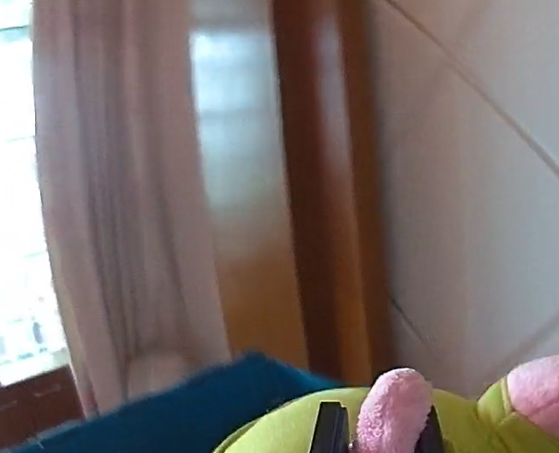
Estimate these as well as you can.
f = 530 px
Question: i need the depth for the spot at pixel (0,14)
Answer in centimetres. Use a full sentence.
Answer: Along the camera's viewing axis, the spot at pixel (0,14) is 155.8 centimetres out.

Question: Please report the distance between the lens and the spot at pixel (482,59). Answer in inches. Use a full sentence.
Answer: Seen from the camera, the spot at pixel (482,59) lies at a depth of 29.2 inches.

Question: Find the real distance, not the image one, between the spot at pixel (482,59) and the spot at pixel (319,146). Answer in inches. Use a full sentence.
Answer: Going straight from the spot at pixel (482,59) to the spot at pixel (319,146) covers 12.4 inches.

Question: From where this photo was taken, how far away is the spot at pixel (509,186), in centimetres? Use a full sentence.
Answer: Along the camera's viewing axis, the spot at pixel (509,186) is 74.1 centimetres out.

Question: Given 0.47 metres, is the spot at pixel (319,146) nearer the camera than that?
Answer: No.

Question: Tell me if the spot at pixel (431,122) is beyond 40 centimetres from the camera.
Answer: Yes.

